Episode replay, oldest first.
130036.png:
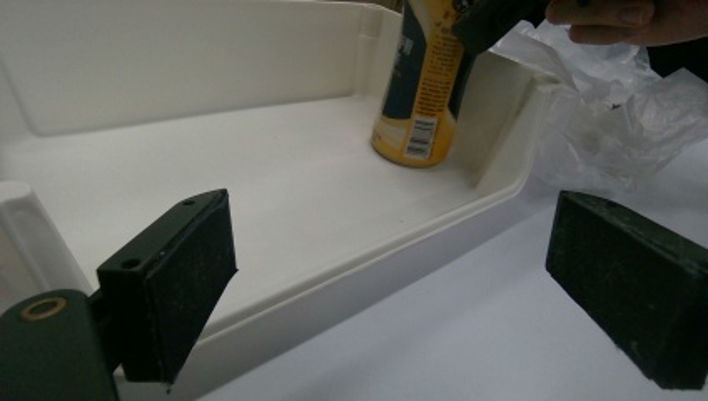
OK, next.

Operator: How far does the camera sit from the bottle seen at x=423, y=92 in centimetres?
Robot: 23.6 cm.
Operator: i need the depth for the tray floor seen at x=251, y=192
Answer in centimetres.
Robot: 22.2 cm.
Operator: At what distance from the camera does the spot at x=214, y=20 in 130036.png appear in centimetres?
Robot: 25.6 cm.
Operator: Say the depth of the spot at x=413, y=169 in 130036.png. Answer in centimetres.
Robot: 26.7 cm.
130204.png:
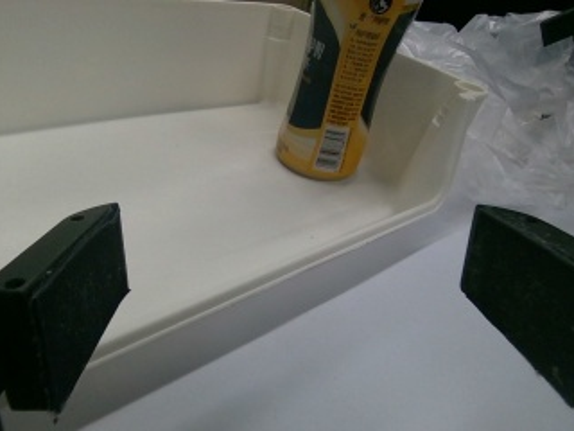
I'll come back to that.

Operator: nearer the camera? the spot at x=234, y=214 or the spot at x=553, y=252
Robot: The spot at x=553, y=252.
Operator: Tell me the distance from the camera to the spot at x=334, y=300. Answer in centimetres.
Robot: 19.3 cm.
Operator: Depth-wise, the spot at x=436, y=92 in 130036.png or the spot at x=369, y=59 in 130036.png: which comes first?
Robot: The spot at x=436, y=92 in 130036.png.
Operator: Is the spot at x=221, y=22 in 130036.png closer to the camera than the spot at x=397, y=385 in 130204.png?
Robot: No.
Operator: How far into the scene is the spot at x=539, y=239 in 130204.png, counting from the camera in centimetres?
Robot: 8.1 cm.
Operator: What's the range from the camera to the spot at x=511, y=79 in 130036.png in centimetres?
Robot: 24.3 cm.
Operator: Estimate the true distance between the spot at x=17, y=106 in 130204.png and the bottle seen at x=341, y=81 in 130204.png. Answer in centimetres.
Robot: 20.6 cm.
